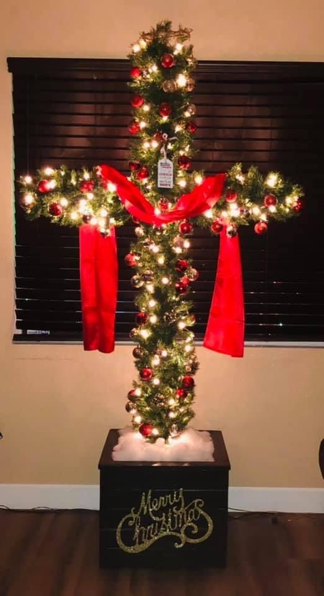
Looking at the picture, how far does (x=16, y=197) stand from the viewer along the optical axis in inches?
112

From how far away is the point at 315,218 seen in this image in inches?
113

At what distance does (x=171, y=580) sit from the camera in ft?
7.72

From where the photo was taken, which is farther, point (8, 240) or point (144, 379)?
point (8, 240)

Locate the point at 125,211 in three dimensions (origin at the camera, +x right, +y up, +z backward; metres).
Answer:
(-0.16, 0.38, -2.40)

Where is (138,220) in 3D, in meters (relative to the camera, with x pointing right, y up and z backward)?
(-0.10, 0.33, -2.35)

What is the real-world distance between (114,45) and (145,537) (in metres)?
2.34

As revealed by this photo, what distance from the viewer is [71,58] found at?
2.75 m

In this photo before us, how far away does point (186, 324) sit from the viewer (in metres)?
2.46

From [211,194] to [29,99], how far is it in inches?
46.9

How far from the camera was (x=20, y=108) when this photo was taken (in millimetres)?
2789

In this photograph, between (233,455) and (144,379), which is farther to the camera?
(233,455)

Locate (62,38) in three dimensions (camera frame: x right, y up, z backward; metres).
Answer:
(-0.50, 1.30, -2.76)

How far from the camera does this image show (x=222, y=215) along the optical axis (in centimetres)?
234

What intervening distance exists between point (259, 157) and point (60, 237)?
1.10 m

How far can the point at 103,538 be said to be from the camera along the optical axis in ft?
7.90

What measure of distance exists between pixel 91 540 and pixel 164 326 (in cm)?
113

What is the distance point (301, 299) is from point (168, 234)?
0.92 metres

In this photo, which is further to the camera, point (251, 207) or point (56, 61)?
point (56, 61)

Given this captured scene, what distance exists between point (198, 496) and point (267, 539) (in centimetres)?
54

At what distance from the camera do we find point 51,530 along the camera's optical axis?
2730 mm
